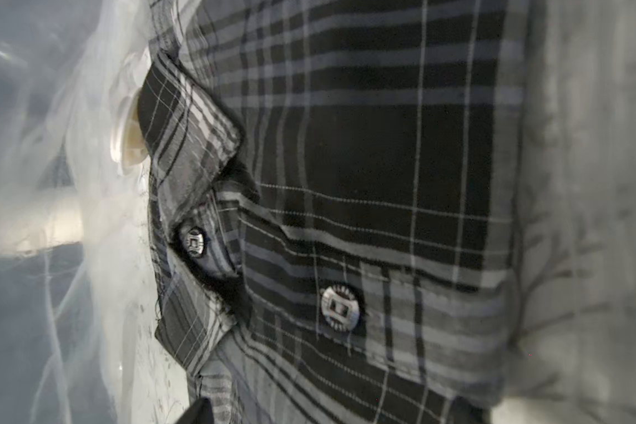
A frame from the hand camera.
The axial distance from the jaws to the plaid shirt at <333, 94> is 5.0 cm.
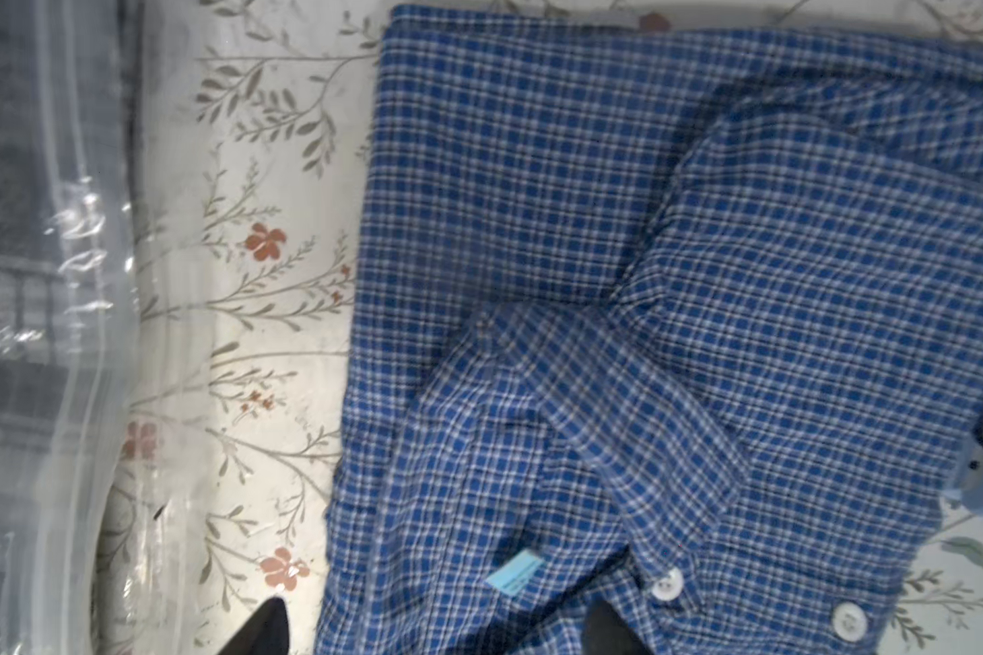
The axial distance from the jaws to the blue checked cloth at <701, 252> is 9.0 cm.
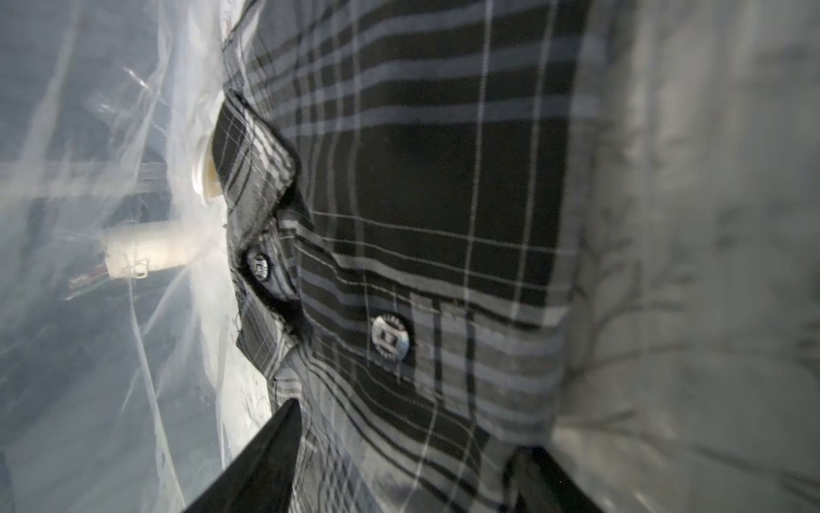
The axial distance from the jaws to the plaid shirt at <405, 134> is 1.5 cm.
